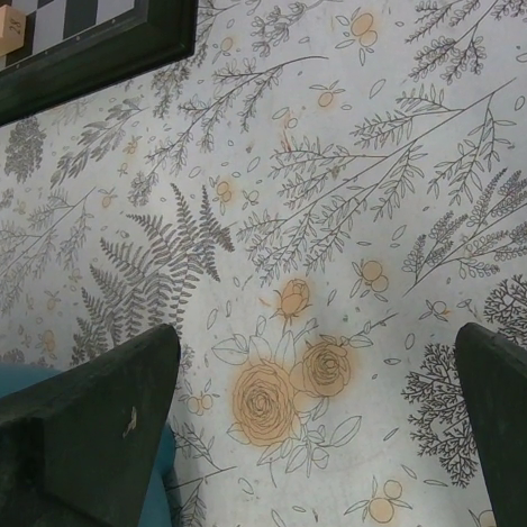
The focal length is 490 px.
Given the gripper's current pointing direction, how far ahead of the fingertips is the chequered board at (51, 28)? 26.5 centimeters
L/R offset to the chequered board from the tips? left: 18.7 centimeters
